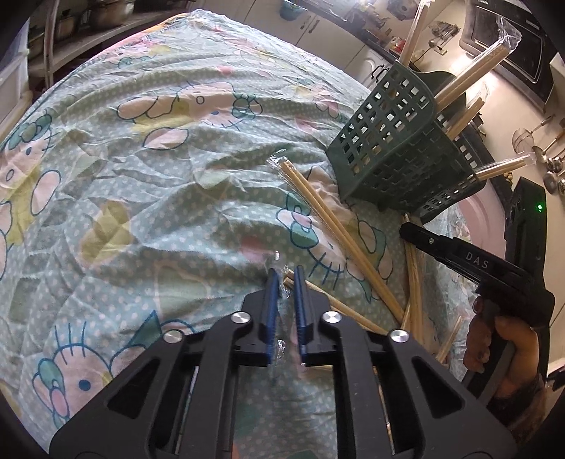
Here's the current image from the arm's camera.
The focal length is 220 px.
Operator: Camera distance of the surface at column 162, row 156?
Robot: about 121mm
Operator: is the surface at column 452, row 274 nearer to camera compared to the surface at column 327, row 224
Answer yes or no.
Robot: no
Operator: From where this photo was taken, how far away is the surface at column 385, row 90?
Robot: about 143mm
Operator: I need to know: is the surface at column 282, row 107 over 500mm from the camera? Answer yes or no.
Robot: no
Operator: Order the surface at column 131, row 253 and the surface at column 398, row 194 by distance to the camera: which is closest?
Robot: the surface at column 131, row 253
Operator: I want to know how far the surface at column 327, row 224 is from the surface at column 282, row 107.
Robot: about 138mm
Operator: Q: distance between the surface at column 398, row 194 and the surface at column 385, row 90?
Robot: about 102mm
